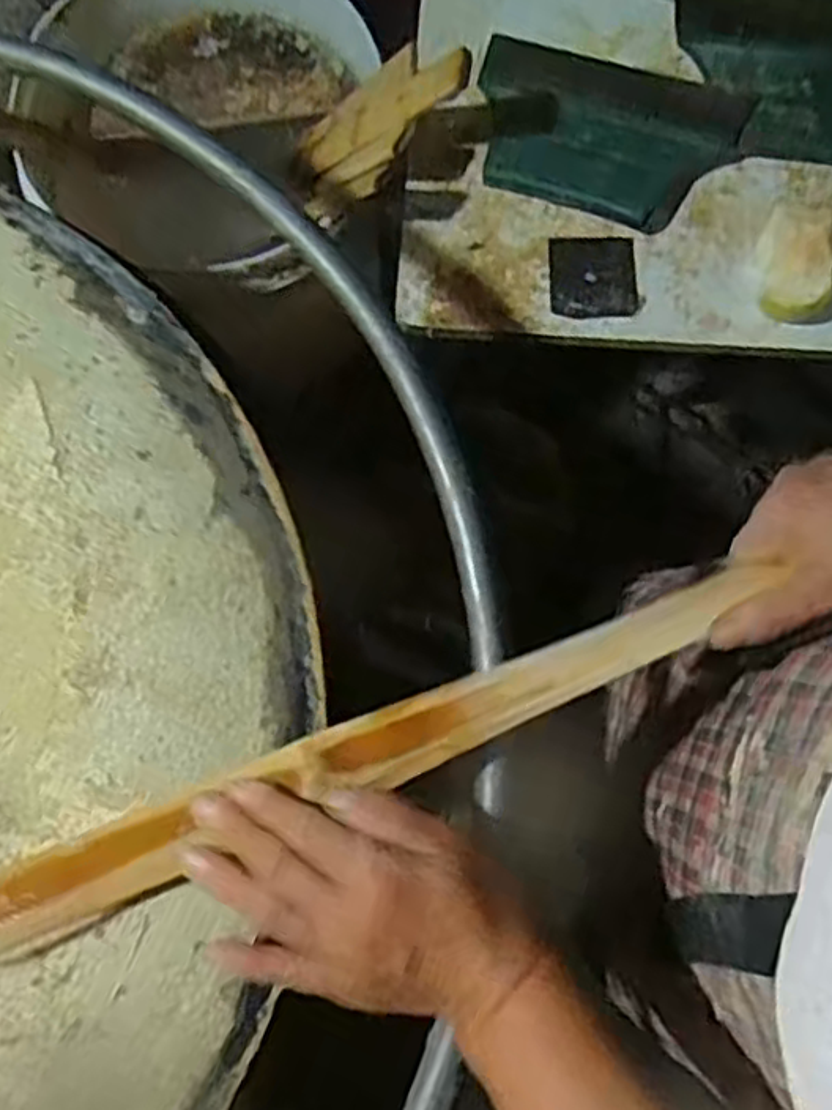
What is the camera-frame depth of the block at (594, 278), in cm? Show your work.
Edge pixels: (548, 278), (636, 278)
True span parallel to the image plane ~ 6.3 cm
Span in pixels = 636 - 548 = 88 px
Focal length ~ 960 px
Distance = focal length * true span / span in pixels = 960 * 6.3 / 88 = 68.7 cm
